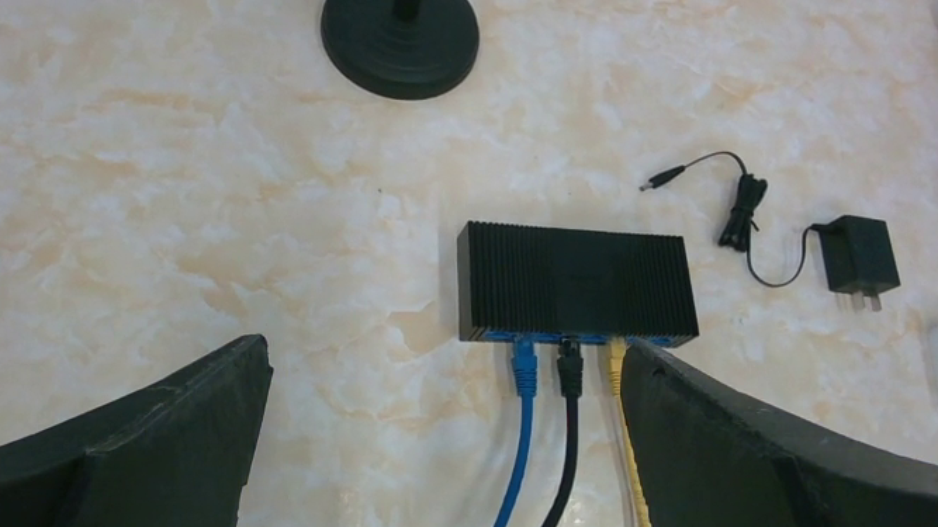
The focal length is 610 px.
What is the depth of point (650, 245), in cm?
37.2
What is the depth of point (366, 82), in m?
0.40
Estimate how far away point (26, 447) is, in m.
0.08
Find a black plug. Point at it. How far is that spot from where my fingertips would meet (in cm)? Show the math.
Where the fingertips would meet: pixel (438, 354), depth ≈ 14.9 cm
Black plug: pixel (857, 246), depth ≈ 40.6 cm
Ahead = object depth - fingertip depth = 40.6 - 14.9 = 25.7 cm
Right of the fingertips ≈ 28.2 cm
Down from the fingertips ≈ -3.9 cm
Total distance = sqrt(ahead^2 + right^2 + down^2) = sqrt(25.7^2 + 28.2^2 + (-3.9)^2) = 38.4 cm
